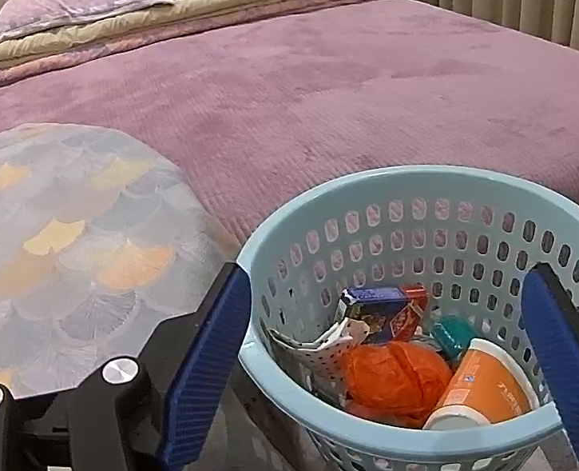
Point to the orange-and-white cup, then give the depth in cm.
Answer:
[482, 390], 31 centimeters
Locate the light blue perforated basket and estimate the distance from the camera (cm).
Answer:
[438, 442], 21 centimeters
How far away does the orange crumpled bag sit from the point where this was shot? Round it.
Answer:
33 centimeters.
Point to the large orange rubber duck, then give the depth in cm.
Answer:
I'd need a view that shows the large orange rubber duck, and this one doesn't.
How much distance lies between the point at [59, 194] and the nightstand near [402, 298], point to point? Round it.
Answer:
This image doesn't seem to have a nightstand in it.
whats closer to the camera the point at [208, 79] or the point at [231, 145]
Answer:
The point at [231, 145].
